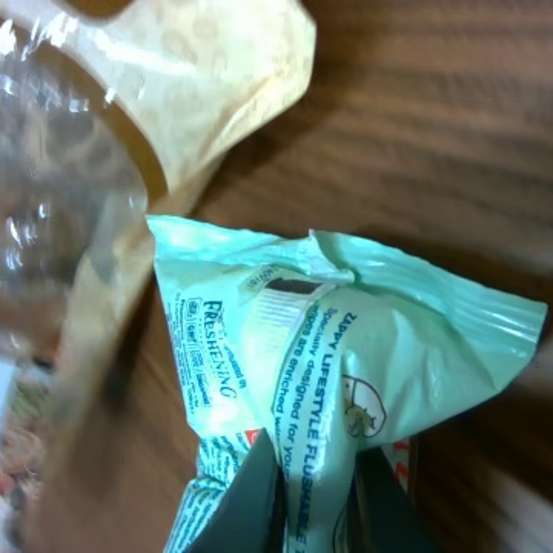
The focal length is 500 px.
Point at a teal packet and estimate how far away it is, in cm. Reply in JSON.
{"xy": [343, 344], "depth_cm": 7.8}
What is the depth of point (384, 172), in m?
0.109
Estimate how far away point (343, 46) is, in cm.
11.4
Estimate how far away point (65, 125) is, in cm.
12.9
